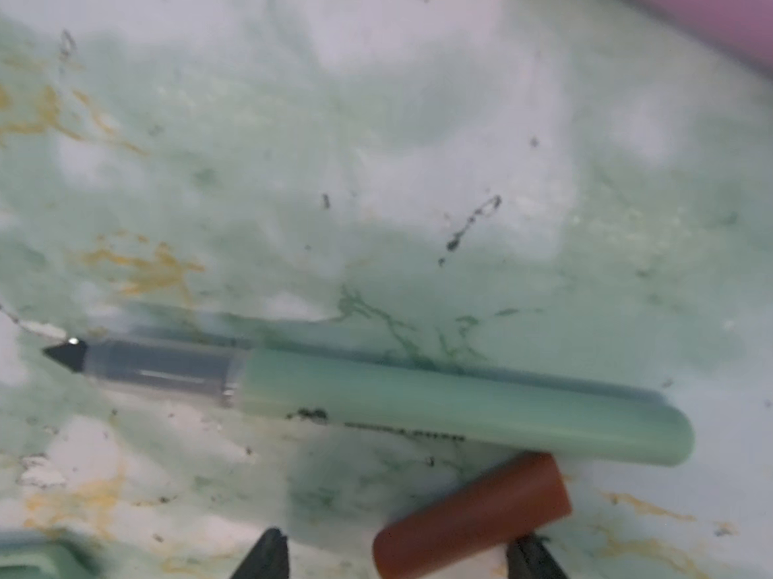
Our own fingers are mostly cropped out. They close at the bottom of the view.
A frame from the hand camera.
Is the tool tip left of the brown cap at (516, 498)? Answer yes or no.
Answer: Yes
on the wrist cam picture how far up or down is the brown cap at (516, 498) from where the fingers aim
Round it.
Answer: Move 2 cm up.
